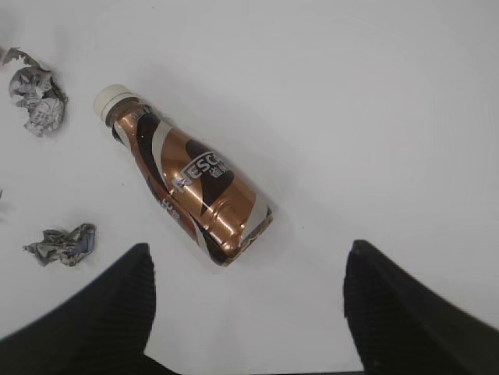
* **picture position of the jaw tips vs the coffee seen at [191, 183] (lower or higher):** lower
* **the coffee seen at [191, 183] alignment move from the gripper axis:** left 4 cm, down 4 cm
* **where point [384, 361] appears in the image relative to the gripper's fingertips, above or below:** below
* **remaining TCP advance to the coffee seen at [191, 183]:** 14 cm
